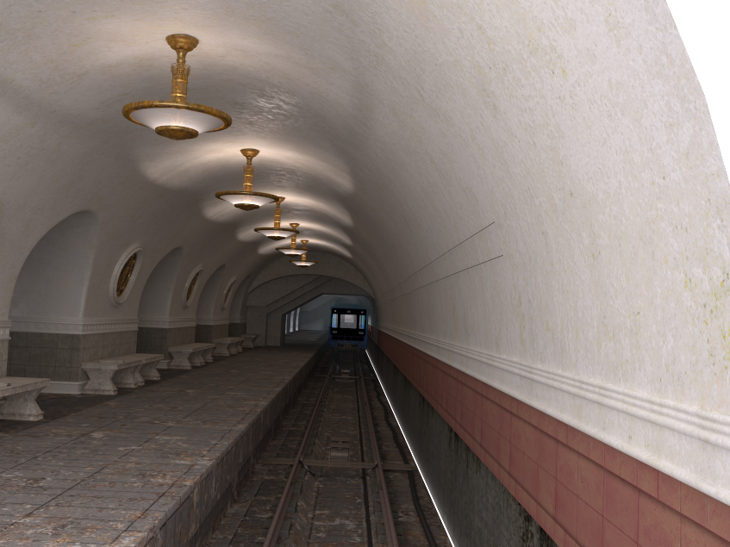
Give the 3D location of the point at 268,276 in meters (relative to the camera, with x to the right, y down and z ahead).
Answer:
(-3.94, 0.11, 31.08)

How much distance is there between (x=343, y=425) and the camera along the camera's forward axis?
1817 centimetres

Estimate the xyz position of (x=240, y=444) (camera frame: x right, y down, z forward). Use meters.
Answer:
(-1.53, 2.09, 9.29)

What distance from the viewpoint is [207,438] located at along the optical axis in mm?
8770

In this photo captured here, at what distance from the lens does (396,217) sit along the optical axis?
1094 cm

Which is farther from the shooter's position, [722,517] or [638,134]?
[638,134]

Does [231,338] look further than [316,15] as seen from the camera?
Yes

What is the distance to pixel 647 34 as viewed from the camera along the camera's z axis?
243 centimetres

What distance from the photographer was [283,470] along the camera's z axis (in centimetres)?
1211

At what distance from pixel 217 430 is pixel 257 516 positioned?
3.80ft

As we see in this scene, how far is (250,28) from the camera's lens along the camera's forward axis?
21.7 ft

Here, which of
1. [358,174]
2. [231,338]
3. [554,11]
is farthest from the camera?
[231,338]

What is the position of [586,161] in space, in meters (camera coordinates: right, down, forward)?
(0.95, -0.48, 3.32)

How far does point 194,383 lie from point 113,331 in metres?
1.95

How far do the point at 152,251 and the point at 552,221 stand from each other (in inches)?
487

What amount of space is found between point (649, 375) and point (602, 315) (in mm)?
551

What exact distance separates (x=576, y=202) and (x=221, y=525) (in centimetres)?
672

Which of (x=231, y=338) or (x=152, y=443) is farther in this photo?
(x=231, y=338)

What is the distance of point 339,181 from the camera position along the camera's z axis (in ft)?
40.9

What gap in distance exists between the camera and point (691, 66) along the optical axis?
7.41 ft

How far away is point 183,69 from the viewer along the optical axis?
7050mm

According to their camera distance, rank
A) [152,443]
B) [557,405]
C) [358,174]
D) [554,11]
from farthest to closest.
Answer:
1. [358,174]
2. [152,443]
3. [557,405]
4. [554,11]

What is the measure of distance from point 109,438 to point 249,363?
12.9 m
